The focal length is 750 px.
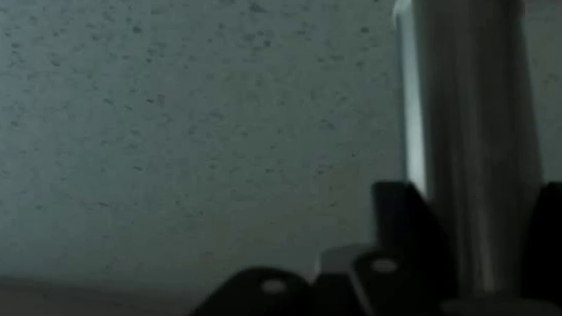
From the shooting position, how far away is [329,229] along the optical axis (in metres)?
0.373

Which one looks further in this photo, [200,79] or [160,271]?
[160,271]

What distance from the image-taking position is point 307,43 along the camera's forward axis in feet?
0.761

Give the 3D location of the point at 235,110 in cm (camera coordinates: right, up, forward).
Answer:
(-1.6, 1.7, 27.5)

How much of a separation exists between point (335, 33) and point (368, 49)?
0.042ft

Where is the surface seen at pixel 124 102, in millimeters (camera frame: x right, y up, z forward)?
(-57, 21, 279)

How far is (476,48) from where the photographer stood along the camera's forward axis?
172 millimetres

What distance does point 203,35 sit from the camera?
9.21 inches

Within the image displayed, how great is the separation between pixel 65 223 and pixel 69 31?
0.188 meters

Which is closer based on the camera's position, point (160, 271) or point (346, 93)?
point (346, 93)

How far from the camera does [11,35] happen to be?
0.247 metres

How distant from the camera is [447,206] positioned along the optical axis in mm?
154

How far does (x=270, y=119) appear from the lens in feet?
0.912

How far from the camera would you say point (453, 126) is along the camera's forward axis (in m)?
0.162

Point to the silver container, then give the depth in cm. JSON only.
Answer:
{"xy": [467, 81], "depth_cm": 16.7}

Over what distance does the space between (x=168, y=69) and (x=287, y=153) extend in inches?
2.69

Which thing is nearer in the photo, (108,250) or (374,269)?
(374,269)

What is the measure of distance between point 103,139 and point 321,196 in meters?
0.097
